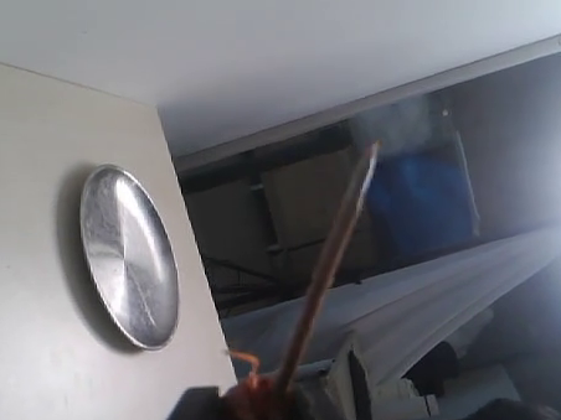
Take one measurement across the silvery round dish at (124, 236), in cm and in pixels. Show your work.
Actual size ≈ 20.2 cm
Opposite edges: (100, 168), (160, 348)
Apparent size = √((160 − 100)² + (348 − 168)²) = 190 px
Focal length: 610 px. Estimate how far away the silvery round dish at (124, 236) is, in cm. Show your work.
Depth = focal length × actual size / apparent size = 610 × 20.2 / 190 = 64.9 cm
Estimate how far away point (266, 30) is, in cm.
69.2
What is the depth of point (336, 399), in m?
1.75
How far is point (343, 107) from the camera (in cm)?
140.8
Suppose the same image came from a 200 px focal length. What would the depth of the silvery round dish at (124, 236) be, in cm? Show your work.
Depth = focal length × actual size / apparent size = 200 × 20.2 / 190 = 21.3 cm
